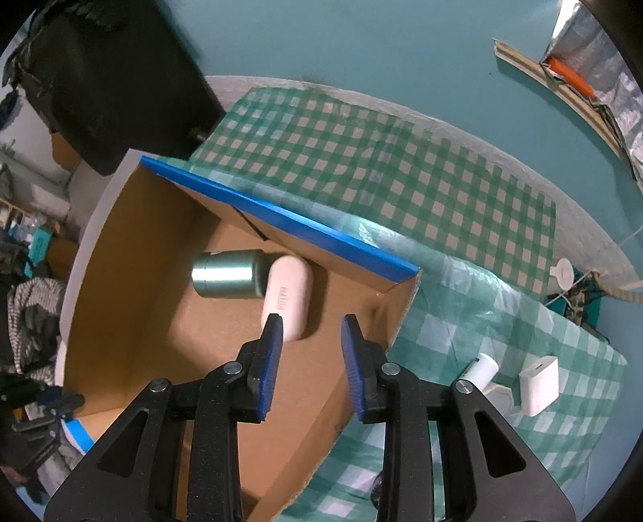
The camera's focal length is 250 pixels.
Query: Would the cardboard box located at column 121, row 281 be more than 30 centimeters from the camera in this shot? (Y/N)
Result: N
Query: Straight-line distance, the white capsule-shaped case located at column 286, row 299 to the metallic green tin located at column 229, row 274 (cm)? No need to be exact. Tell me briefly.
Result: About 5 centimeters, straight-line.
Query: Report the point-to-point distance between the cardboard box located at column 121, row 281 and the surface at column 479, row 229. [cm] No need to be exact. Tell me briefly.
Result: My estimate is 73 centimeters.
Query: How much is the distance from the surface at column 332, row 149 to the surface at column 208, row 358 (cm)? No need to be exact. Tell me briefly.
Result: I'd say 63 centimeters.
